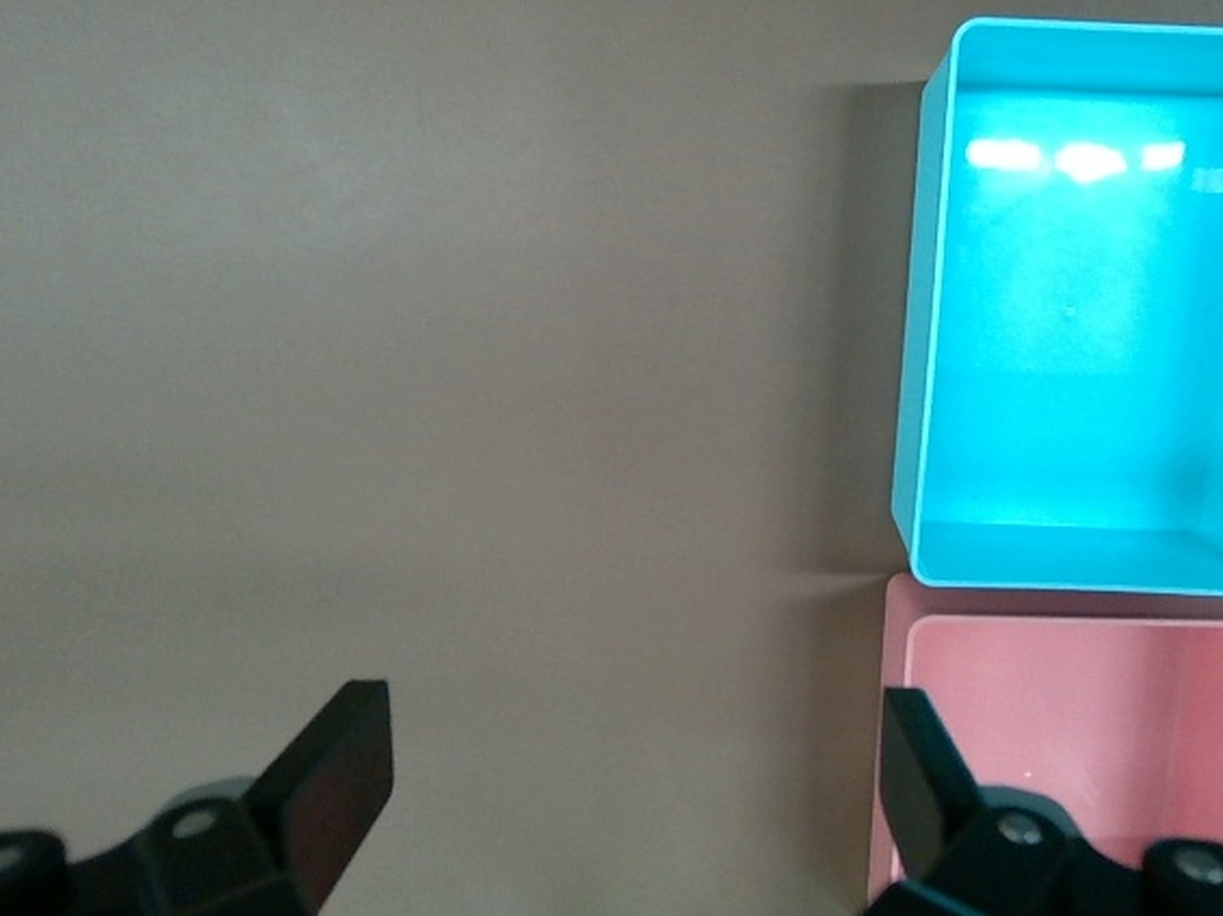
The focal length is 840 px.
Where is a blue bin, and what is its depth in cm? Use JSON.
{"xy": [1141, 200], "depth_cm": 56.0}
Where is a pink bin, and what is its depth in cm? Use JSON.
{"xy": [1152, 726], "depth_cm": 60.3}
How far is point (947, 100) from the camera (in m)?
0.467
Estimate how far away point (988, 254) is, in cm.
56.6
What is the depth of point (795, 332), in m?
0.571
